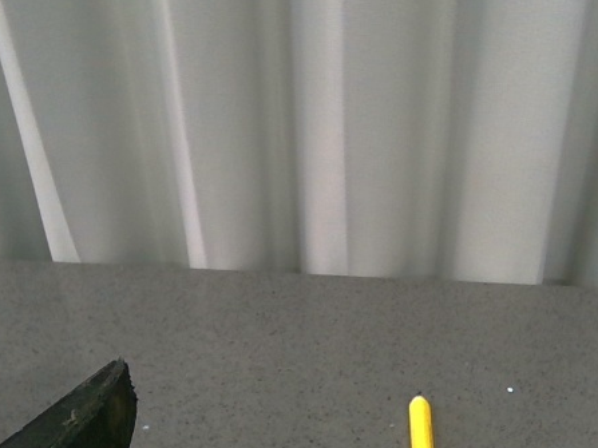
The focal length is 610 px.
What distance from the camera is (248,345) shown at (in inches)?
21.58

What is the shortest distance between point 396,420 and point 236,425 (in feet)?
0.402

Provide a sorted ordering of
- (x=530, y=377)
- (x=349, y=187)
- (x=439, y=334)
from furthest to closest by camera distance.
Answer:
(x=349, y=187), (x=439, y=334), (x=530, y=377)

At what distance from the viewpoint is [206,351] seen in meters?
0.542

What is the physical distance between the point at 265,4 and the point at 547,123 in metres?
0.283

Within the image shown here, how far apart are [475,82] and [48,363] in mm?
464

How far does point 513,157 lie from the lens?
57.1 centimetres

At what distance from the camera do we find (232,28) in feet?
1.847

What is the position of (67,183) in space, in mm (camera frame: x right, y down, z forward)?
(-246, -42, 649)

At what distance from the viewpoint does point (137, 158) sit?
66.9 centimetres

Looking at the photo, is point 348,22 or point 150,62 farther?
point 150,62

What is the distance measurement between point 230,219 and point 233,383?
206 millimetres

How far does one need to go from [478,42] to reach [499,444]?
345 mm

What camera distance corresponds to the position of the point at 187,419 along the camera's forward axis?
0.463 metres

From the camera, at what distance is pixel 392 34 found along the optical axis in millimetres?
540

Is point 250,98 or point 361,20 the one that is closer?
point 361,20

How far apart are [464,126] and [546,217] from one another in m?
0.123

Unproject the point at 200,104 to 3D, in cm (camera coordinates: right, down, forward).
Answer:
(-9.4, -11.3, 58.1)

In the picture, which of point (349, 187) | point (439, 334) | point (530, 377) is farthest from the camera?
point (349, 187)

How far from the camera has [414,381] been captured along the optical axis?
1.613 ft

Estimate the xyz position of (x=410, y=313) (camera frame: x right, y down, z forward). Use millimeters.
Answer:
(110, 88, 586)

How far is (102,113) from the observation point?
0.635 meters

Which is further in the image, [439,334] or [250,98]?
[250,98]
